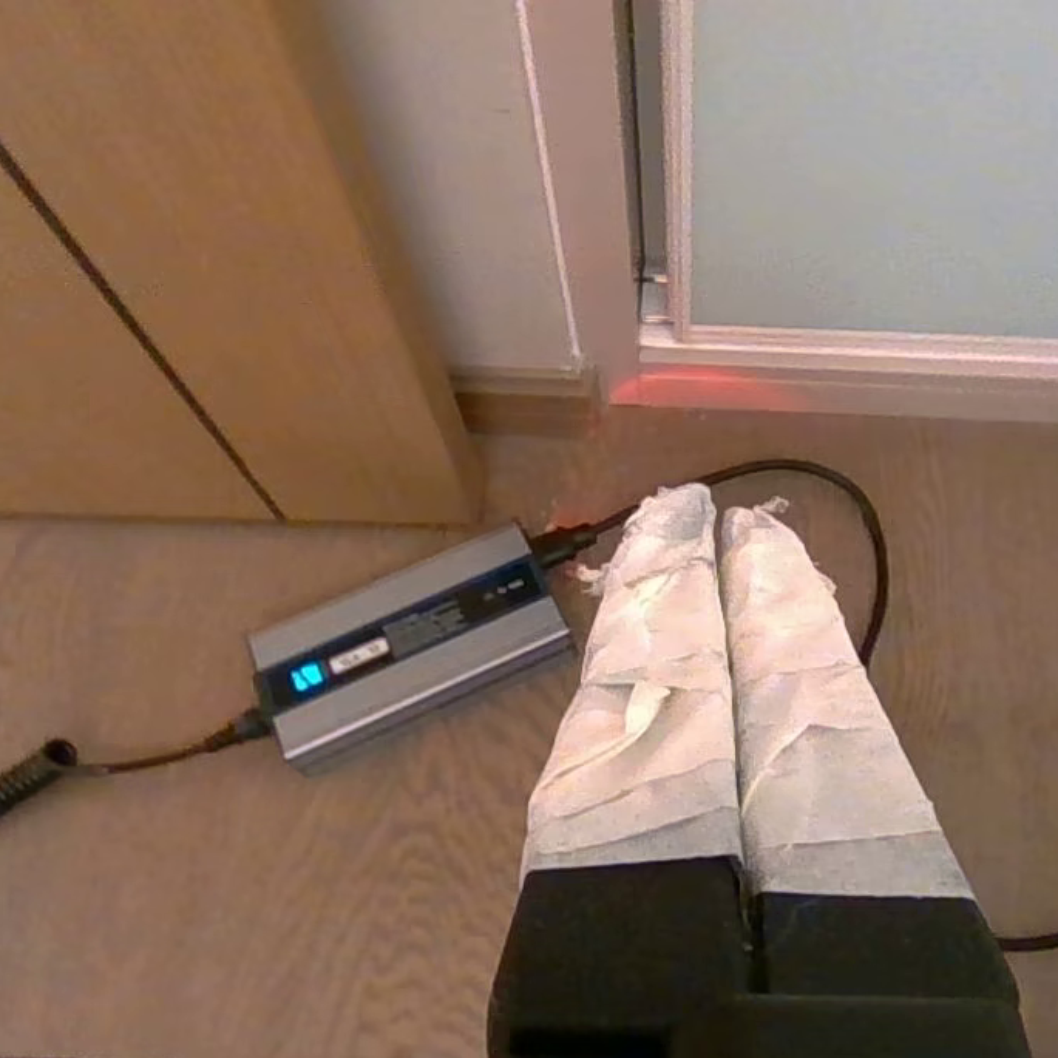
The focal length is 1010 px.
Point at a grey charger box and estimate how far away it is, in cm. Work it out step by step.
Pixel: (454, 623)
Endpoints: (264, 712), (546, 581)
Span in pixels = sqrt((546 - 264)^2 + (712 - 581)^2) = 311 px
True span: about 22.6 cm
Depth = focal length * true span / span in pixels = 1010 * 22.6 / 311 = 73.4 cm
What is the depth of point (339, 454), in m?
0.730
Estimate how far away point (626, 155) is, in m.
0.650
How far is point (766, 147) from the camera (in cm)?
63.6
